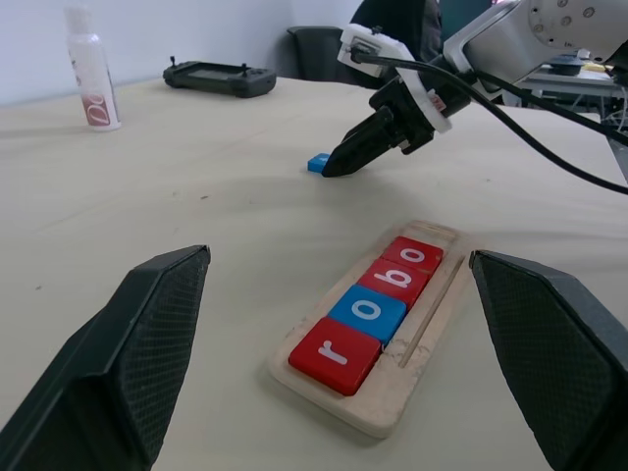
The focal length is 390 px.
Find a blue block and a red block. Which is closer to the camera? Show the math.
Blue block: pixel (365, 309), depth ~ 20.9 cm
Red block: pixel (335, 353), depth ~ 18.2 cm
Comparison: 18.2 < 20.9
Closer: red block
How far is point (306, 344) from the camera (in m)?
0.18
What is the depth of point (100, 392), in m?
0.06
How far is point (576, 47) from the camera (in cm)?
27.0
